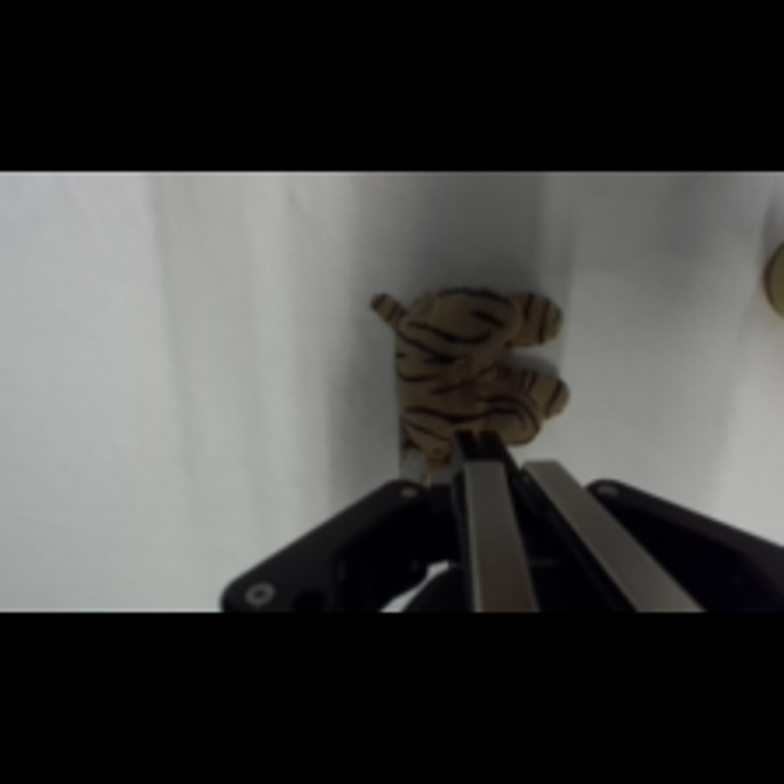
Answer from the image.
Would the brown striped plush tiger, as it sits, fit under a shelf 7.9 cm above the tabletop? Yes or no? Yes
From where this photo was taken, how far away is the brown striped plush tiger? The range from the camera to the brown striped plush tiger is 20.2 cm.
